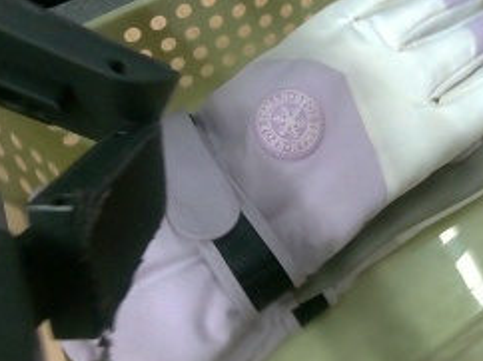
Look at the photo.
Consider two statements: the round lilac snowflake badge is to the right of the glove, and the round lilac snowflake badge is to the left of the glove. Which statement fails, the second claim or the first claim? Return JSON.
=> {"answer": "the first claim"}
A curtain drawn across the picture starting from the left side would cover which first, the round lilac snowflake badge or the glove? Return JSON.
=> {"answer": "the round lilac snowflake badge"}
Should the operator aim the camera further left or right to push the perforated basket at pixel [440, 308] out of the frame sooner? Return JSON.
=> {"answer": "left"}
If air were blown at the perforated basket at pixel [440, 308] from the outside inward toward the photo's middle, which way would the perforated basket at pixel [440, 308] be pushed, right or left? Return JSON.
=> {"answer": "left"}
